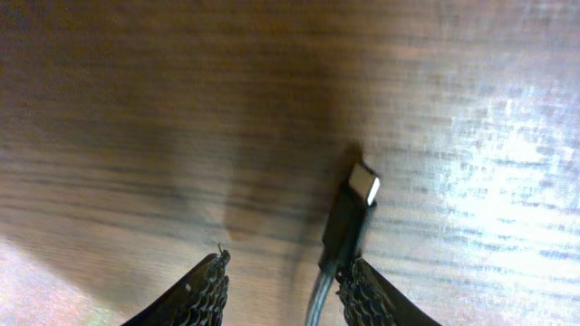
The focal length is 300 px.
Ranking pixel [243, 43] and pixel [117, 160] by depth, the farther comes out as pixel [117, 160].
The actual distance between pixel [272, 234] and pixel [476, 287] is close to 0.076 m.
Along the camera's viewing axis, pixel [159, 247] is 0.117 m out.
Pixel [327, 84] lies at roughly 0.066 m from the camera.
